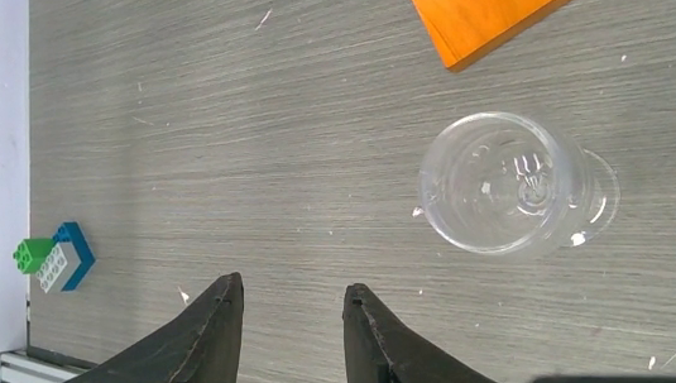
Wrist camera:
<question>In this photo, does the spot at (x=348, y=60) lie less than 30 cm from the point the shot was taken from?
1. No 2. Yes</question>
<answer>1. No</answer>
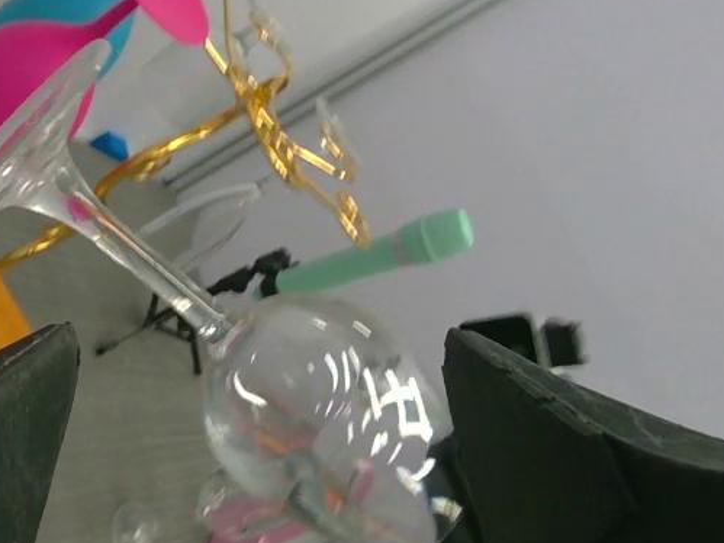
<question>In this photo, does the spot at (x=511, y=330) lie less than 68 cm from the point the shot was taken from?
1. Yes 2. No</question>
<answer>1. Yes</answer>
